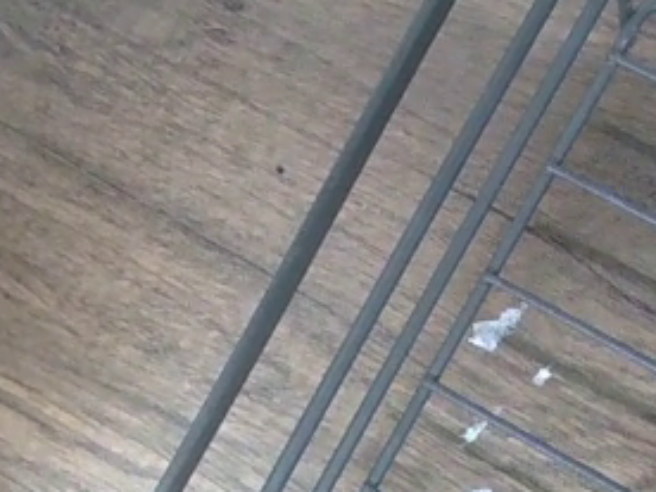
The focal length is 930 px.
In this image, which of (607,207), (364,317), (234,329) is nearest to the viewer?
(364,317)

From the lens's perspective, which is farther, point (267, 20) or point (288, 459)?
point (267, 20)

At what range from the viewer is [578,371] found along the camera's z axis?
9.29 inches

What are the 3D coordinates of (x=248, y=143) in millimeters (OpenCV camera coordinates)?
(-22, -28, 262)

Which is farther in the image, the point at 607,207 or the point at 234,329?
the point at 234,329

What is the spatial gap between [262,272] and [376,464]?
6.3cm

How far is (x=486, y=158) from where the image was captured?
0.808 feet

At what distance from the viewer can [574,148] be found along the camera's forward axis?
242mm

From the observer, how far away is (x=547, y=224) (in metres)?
0.241

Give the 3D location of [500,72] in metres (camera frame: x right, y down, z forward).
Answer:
(0.031, -0.031, 0.170)

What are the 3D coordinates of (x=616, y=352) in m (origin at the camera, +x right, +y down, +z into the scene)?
(0.074, 0.028, 0.235)

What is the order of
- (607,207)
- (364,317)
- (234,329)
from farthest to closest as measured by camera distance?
(234,329) > (607,207) > (364,317)

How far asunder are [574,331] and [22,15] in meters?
0.184

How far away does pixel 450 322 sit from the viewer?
0.801 ft

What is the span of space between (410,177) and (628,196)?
5.7 centimetres

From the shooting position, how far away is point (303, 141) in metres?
0.258

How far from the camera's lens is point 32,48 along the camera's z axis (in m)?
0.280

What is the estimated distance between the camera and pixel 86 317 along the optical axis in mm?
269

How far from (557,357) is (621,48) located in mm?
78

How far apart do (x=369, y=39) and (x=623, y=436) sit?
0.125m

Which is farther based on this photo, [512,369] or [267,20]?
[267,20]

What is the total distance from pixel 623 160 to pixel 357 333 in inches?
4.10

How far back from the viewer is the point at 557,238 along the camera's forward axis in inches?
9.46
